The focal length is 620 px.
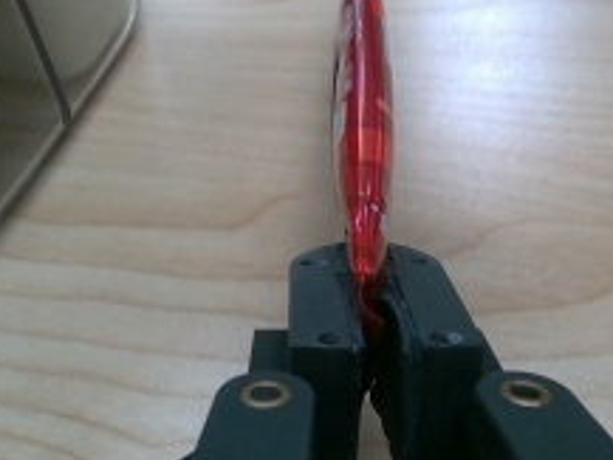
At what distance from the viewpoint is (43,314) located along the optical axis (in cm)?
13.5

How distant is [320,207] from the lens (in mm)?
150

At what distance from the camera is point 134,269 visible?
0.464 feet

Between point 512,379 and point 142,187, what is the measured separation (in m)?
0.113

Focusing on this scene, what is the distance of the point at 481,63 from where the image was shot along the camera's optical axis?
0.183 metres

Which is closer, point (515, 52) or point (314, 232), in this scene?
point (314, 232)

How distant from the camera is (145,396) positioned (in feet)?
0.397

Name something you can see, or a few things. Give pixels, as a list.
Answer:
- thin red packet (362, 119)

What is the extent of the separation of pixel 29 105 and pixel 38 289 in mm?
47

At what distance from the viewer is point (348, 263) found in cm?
9.7

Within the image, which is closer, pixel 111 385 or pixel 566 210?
pixel 111 385

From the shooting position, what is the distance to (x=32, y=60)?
15.2 centimetres

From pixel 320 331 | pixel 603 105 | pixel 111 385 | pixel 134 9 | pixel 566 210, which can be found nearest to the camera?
pixel 320 331

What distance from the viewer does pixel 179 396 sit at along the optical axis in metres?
0.121

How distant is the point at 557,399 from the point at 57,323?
10.6 centimetres

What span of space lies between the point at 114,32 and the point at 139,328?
0.335 ft

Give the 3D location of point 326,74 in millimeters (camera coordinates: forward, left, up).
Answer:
(184, -6, 46)

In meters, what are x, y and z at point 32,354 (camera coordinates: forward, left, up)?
(0.129, 0.058, -0.026)
